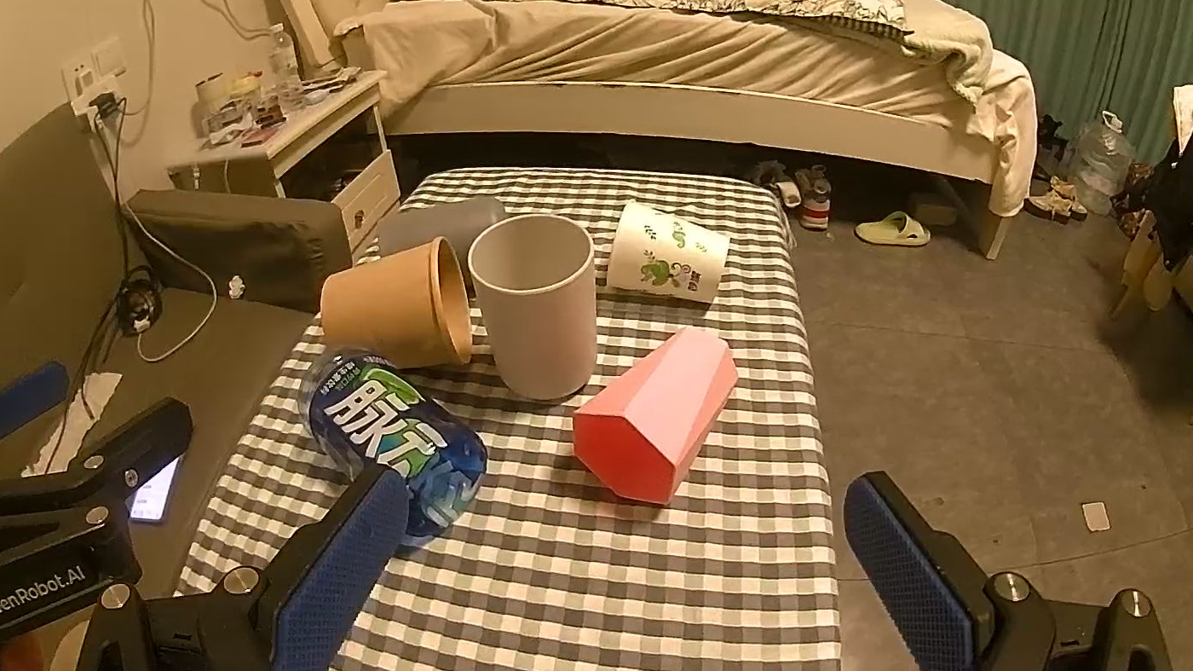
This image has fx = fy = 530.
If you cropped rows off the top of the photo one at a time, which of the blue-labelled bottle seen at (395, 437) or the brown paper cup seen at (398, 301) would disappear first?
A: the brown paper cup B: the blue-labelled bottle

A: the brown paper cup

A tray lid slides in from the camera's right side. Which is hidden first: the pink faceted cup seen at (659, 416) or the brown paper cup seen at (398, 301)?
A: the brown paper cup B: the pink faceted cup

B: the pink faceted cup

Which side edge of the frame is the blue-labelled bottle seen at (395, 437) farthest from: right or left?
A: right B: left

A: right

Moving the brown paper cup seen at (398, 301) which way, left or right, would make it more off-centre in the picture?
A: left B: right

A: left

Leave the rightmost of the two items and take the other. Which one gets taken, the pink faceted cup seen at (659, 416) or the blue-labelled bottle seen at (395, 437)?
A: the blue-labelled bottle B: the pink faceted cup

A: the blue-labelled bottle

